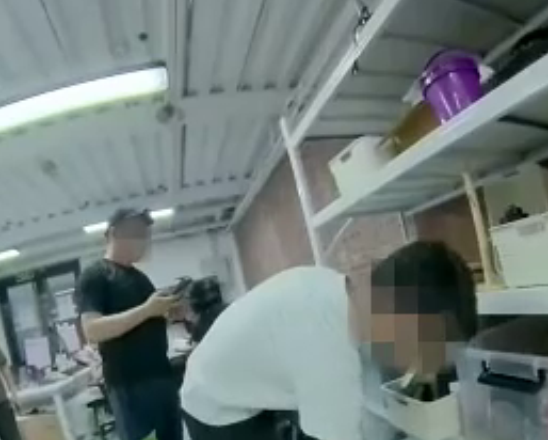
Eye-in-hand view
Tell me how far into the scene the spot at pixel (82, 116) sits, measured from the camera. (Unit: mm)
2530 mm.
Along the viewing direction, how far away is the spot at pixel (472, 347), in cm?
72 cm.
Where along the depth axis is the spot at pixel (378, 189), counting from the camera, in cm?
115 cm.
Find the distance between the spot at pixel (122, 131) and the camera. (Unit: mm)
2879 mm.
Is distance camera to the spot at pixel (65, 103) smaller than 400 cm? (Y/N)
Y.
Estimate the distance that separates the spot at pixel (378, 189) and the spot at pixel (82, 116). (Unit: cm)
254 cm.
